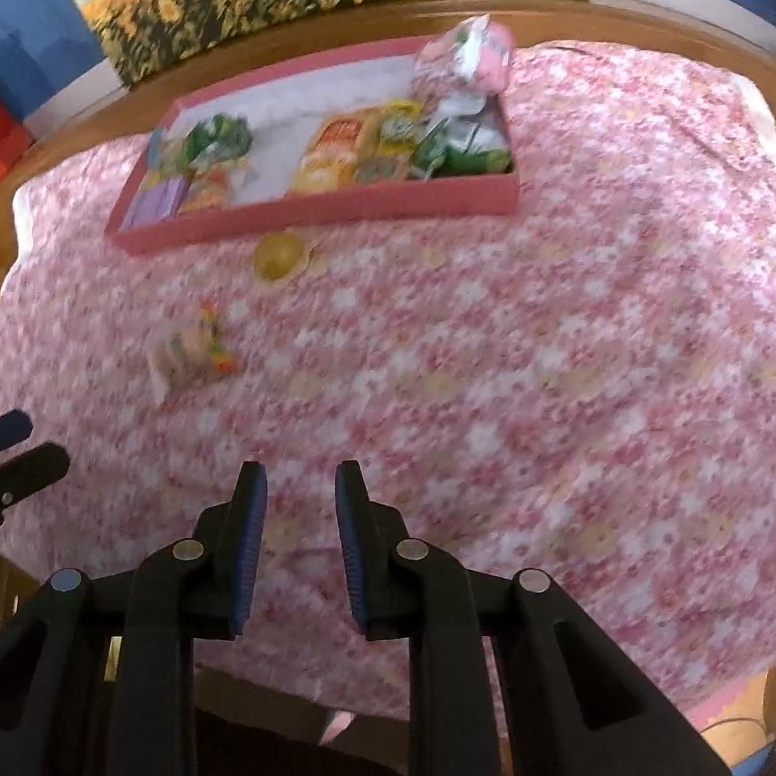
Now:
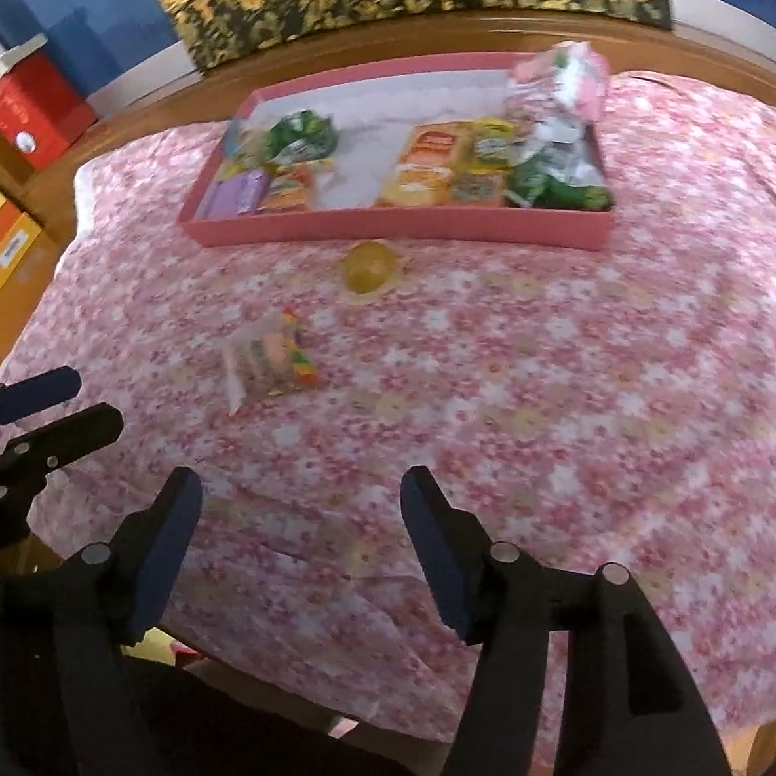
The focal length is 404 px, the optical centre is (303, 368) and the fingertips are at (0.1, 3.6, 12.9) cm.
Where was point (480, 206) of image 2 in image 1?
[382, 184]
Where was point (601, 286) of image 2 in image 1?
[513, 247]
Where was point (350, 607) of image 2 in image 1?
[276, 583]
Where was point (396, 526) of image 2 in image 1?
[314, 499]
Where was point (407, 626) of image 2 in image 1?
[336, 598]
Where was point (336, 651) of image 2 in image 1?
[269, 628]
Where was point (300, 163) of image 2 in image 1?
[216, 165]
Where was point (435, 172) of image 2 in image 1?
[340, 157]
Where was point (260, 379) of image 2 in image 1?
[181, 372]
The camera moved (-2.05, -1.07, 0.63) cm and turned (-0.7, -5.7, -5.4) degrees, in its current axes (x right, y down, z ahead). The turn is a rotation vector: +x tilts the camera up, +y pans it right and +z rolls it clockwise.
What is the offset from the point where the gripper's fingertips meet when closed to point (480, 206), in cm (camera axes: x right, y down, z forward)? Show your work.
In image 1: (382, 184)
Lens distortion: too large to triangulate
Depth ≈ 18.2 cm
Right of the camera ≈ 9.1 cm
Down from the camera ≈ -8.4 cm
Offset = (right, down, depth) - fingertips = (9.1, -8.4, 18.2) - (0.1, 3.6, 12.9) = (9.0, -12.0, 5.3) cm
Between the fingers? no
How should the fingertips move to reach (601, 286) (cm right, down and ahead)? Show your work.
In image 1: (513, 247)
Lens distortion: too large to triangulate
Depth ≈ 15.1 cm
Right of the camera ≈ 14.3 cm
Down from the camera ≈ -3.9 cm
Offset = (right, down, depth) - fingertips = (14.3, -3.9, 15.1) - (0.1, 3.6, 12.9) = (14.2, -7.5, 2.2) cm
Between the fingers? no
